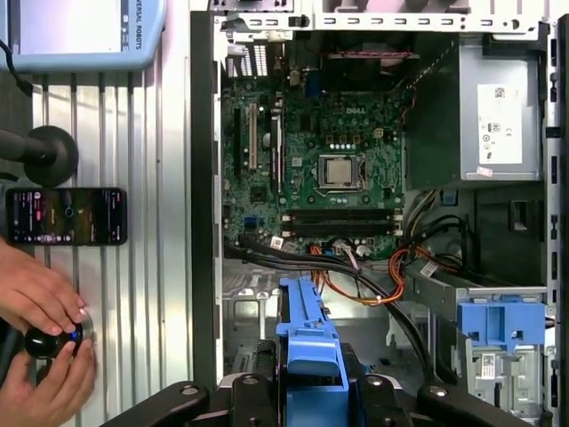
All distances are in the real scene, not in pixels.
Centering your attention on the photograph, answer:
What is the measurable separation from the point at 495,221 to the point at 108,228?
51.1 centimetres

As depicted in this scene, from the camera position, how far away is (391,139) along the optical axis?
478mm

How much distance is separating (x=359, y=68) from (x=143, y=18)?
0.956ft

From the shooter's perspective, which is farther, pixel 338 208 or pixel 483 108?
pixel 338 208

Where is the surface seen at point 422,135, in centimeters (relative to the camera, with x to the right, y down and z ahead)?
(17.0, -10.2, 43.3)

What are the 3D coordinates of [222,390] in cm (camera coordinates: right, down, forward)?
(-2.0, 5.5, 11.1)

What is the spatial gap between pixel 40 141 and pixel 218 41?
0.959 ft

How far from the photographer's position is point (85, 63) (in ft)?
1.491

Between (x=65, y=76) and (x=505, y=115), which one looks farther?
(x=65, y=76)

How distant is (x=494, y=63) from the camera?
34.0cm

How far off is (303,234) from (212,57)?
24.4 cm

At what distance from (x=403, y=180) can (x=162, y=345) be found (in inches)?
16.21

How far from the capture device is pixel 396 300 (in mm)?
401

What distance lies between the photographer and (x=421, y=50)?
1.184 ft

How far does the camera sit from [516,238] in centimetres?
39.2

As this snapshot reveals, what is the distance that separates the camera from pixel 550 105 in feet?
1.087

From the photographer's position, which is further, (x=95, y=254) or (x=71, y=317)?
(x=95, y=254)

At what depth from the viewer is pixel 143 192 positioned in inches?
19.35

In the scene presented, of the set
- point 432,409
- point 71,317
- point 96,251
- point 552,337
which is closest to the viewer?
point 432,409

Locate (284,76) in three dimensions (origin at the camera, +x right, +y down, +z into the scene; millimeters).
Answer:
(0, -186, 463)

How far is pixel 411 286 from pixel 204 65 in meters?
0.346

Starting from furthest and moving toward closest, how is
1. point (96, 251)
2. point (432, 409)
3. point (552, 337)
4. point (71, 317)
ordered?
point (96, 251) → point (71, 317) → point (552, 337) → point (432, 409)

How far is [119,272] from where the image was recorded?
0.497 m
